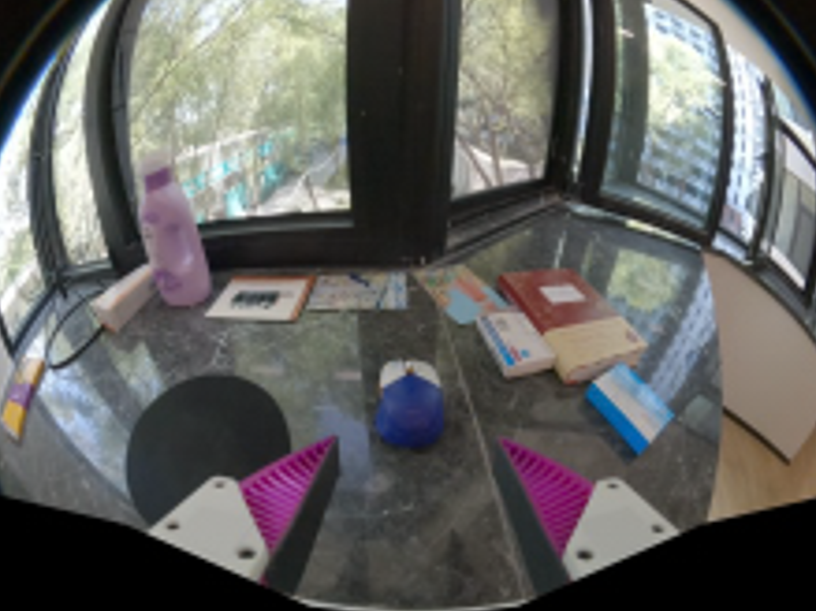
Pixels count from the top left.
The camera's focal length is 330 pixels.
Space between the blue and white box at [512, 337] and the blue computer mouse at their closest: 0.081 meters
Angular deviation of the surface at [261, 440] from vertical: 90 degrees
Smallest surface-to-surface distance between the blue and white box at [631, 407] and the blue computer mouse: 0.172 meters
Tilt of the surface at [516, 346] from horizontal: 2 degrees
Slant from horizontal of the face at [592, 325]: 1 degree
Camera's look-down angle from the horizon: 35 degrees
